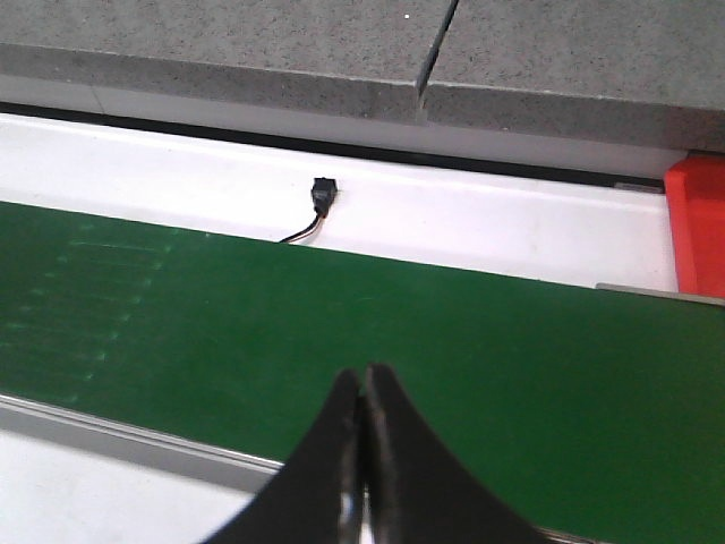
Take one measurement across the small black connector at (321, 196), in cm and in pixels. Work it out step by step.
True size ≈ 3.4 cm
Endpoints: (317, 213), (327, 178)
Size in pixels = sqrt((327 - 317)^2 + (213 - 178)^2) = 36 px
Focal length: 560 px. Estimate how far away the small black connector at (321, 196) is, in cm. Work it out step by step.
Depth = focal length * true size / size in pixels = 560 * 3.4 / 36 = 52.9 cm
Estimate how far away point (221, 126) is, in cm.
58.5
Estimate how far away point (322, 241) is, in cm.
48.7
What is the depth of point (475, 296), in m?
0.351
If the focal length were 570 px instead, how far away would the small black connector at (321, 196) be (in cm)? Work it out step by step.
Depth = focal length * true size / size in pixels = 570 * 3.4 / 36 = 53.8 cm
